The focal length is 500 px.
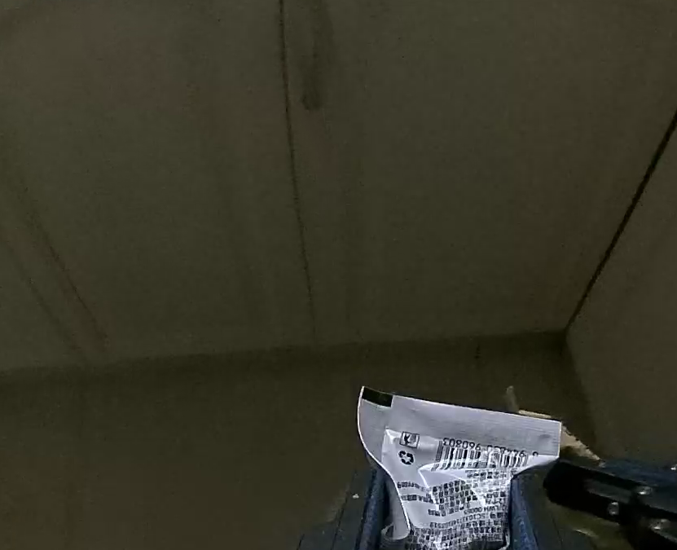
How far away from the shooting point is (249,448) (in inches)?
31.65

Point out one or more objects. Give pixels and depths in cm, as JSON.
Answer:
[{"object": "crumpled silver wrapper", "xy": [446, 485], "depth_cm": 11.9}]

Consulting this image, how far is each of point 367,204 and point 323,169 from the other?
8.0 cm

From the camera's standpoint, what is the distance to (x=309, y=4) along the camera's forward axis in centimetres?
43.1

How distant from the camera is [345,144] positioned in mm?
564

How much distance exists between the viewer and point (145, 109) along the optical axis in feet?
1.660

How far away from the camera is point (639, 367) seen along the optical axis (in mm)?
661

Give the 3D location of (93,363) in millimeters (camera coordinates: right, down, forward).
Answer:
(-474, 148, 896)

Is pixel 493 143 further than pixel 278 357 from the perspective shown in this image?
No

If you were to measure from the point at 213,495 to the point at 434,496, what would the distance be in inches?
29.19

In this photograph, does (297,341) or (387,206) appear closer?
(387,206)

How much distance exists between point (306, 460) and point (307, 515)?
0.293 ft

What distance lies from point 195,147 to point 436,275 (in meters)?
0.395

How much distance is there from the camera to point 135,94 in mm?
491

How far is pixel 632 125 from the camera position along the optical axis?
528 millimetres

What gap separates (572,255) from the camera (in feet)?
2.378

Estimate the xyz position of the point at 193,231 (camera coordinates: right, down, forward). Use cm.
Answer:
(-19.0, -6.1, 65.6)

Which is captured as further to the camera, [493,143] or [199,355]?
[199,355]
